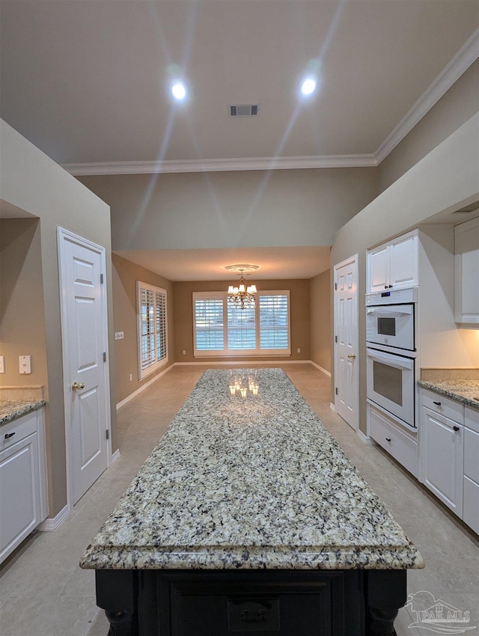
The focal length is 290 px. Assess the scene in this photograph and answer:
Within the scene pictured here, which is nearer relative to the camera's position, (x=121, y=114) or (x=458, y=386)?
(x=458, y=386)

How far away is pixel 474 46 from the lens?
2.35 m

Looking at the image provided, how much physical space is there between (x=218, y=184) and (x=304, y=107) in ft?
5.19

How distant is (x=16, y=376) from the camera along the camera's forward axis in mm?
2082

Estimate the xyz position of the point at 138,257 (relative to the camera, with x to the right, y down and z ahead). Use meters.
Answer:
(-1.66, -1.00, 4.81)

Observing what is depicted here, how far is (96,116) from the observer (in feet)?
10.3

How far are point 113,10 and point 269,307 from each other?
698 cm

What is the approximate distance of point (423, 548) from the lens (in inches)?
75.0

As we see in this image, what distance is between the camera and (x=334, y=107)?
3.05 m

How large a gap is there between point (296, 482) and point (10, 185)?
2209 millimetres

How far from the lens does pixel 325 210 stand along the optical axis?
14.0 feet

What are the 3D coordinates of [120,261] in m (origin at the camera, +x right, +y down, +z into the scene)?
(-1.96, -0.93, 4.87)

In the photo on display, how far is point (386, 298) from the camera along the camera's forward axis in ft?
9.41

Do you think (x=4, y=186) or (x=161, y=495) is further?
(x=4, y=186)

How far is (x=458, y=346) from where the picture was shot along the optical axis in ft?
8.08

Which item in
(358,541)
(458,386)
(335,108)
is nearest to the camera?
(358,541)

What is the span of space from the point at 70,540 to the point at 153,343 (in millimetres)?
4690

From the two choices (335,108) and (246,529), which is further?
(335,108)

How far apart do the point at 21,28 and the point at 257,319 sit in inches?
279

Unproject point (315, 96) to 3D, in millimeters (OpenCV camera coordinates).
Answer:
(741, -2164, 2875)

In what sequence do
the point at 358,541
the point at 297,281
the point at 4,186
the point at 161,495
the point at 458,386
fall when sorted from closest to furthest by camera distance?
the point at 358,541 → the point at 161,495 → the point at 4,186 → the point at 458,386 → the point at 297,281

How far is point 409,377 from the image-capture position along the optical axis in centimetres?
252

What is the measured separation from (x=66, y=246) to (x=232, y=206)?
2.55 metres
